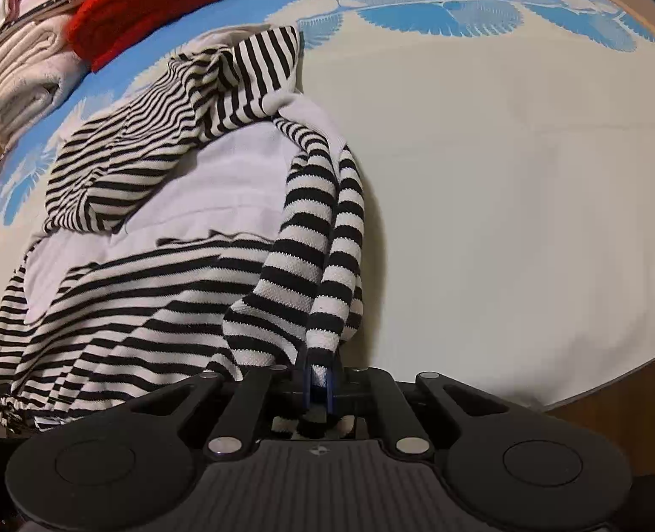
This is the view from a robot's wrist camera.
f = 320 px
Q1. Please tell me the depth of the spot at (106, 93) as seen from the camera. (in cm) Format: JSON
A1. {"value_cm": 52.1}

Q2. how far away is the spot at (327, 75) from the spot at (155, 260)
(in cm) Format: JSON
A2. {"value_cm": 26.9}

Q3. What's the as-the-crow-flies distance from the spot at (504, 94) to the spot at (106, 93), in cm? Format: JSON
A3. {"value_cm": 76.8}

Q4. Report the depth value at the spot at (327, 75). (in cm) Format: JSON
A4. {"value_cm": 31.9}

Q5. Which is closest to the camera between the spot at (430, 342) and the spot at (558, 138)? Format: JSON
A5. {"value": "spot at (430, 342)"}

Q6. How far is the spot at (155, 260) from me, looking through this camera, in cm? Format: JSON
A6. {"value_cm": 23.0}

